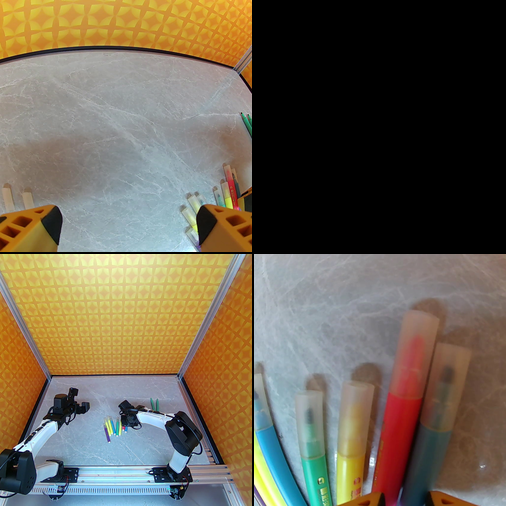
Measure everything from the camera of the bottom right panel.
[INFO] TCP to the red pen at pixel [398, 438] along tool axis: 1.0 cm
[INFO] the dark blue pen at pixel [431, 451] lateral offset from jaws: 1.1 cm to the right
